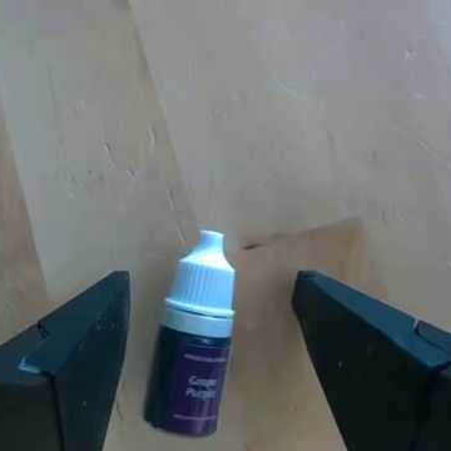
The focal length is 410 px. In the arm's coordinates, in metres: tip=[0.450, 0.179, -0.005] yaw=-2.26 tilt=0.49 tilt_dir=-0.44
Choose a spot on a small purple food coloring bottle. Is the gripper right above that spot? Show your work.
Small purple food coloring bottle: pixel (189, 357)
Going straight down, the gripper lands at: (224, 294)
Error right in the picture ~ -0.008 m
Error up in the picture ~ -0.013 m
Picture right, in the arm's axes = (cos(yaw), sin(yaw)) = (cos(-2.26), sin(-2.26)) = (-0.636, -0.772)
Picture up, in the arm's axes = (-sin(yaw), cos(yaw)) = (0.772, -0.636)
Move = error right * picture right + error up * picture up = -0.008 * (-0.636, -0.772) + (-0.013) * (0.772, -0.636) = (-0.005, 0.014) m
New position = tip + move = (0.450, 0.179) + (-0.005, 0.014) = (0.445, 0.193) m
Distance to move = sqrt((-0.005)**2 + 0.014**2) = 0.015 m
Lined up (within 0.02 m)? 0.015 < 0.02, so yes
